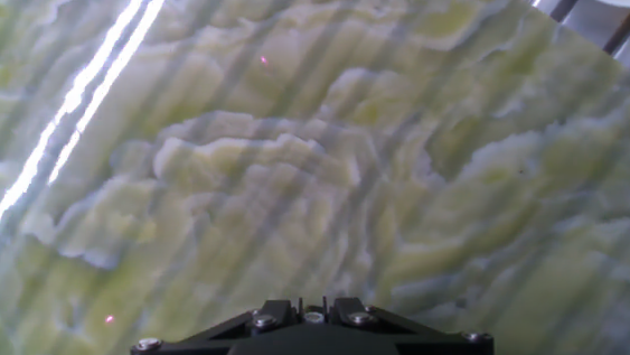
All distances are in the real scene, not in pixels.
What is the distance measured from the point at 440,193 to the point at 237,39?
16.8 centimetres

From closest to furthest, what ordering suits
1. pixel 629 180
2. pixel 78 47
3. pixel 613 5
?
pixel 613 5, pixel 629 180, pixel 78 47

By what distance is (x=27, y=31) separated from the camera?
14.02 inches

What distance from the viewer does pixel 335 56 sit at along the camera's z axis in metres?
0.330

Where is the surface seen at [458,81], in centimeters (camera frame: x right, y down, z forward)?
(9.1, -6.1, 32.0)

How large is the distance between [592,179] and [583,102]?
0.048 m

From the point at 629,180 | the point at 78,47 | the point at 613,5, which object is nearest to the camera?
the point at 613,5

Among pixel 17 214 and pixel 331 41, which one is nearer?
pixel 331 41

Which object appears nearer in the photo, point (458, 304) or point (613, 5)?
point (613, 5)

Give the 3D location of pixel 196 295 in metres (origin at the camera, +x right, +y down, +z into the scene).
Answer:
(-0.082, 0.081, 0.353)

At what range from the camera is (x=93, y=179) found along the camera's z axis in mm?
357

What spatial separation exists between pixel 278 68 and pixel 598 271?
0.242 meters

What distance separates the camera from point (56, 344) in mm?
369

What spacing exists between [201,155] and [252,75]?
2.52 inches

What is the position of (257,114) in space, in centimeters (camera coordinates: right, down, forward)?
(-3.8, -4.2, 33.9)

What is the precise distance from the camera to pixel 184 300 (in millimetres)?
354

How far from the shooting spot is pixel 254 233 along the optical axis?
0.345m

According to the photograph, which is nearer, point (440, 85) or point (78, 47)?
point (440, 85)

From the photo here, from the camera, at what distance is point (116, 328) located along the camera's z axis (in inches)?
14.27

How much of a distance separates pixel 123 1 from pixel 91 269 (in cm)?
18.7

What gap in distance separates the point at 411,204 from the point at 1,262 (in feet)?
0.969

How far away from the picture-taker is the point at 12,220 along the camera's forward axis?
36.7cm

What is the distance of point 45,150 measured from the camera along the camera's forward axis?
36.0 cm
